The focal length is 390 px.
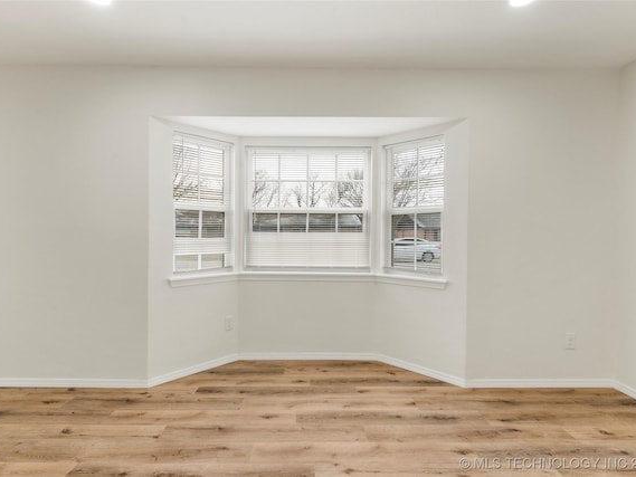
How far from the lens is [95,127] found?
3.07 metres

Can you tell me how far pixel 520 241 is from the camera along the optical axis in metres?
3.20

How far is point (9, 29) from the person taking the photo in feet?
8.32

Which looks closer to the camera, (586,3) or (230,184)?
(586,3)

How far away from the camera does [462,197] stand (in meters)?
3.22

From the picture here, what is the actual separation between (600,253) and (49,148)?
453 cm

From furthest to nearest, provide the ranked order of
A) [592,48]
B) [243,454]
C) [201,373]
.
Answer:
[201,373], [592,48], [243,454]

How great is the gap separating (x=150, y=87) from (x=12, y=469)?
2.69m

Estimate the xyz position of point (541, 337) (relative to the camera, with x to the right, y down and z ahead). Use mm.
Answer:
(1819, 811, 3234)

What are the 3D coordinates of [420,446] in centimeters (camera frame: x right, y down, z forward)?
(60, 122, 231)

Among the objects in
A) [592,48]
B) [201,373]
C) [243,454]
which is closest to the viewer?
[243,454]

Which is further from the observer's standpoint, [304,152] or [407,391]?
[304,152]

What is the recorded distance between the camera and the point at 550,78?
3198mm

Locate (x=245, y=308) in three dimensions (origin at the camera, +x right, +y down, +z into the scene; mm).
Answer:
(-708, 683, 3761)

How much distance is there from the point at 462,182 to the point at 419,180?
0.47m

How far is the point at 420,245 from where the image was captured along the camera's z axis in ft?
11.9

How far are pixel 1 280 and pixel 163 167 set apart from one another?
158 centimetres

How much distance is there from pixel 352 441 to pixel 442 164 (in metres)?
2.34

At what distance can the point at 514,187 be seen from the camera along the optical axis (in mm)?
3191

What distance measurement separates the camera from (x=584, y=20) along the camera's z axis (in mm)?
2504

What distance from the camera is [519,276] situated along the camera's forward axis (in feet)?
10.5

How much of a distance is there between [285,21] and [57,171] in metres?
2.15

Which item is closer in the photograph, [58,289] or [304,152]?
[58,289]
